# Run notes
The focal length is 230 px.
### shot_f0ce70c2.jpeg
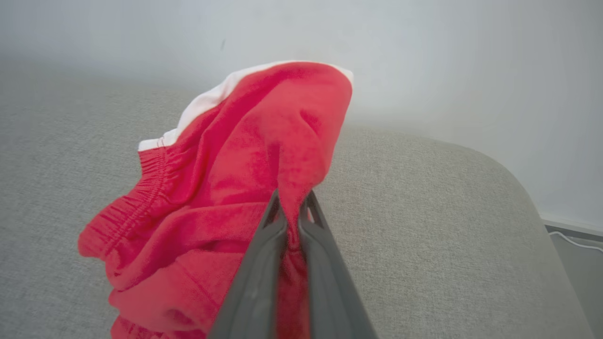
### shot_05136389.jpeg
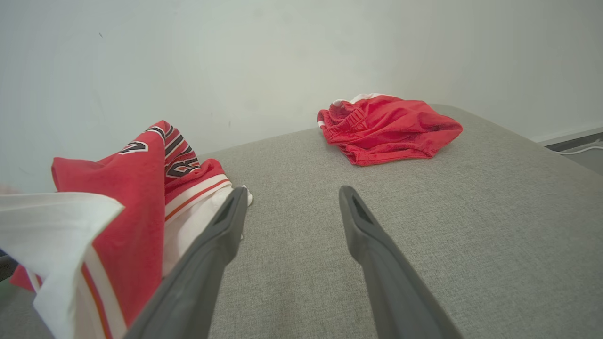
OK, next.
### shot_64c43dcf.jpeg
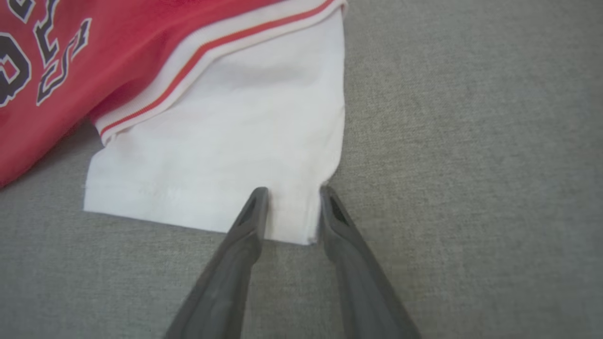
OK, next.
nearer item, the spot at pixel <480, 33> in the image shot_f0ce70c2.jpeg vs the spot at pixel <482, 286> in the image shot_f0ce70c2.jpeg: spot at pixel <482, 286> in the image shot_f0ce70c2.jpeg
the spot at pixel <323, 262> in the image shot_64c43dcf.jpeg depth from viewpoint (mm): 94
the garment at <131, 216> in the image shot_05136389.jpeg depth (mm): 158
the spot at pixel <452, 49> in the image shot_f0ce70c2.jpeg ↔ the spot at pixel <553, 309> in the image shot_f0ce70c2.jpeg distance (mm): 330
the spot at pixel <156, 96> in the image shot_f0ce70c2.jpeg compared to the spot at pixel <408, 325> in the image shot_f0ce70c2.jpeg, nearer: spot at pixel <408, 325> in the image shot_f0ce70c2.jpeg
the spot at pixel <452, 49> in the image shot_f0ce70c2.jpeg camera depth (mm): 316
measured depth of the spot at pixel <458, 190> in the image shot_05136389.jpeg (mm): 219
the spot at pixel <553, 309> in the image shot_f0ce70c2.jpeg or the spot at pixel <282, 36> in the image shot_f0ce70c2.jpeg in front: spot at pixel <553, 309> in the image shot_f0ce70c2.jpeg
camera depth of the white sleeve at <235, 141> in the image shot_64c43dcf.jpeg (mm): 124
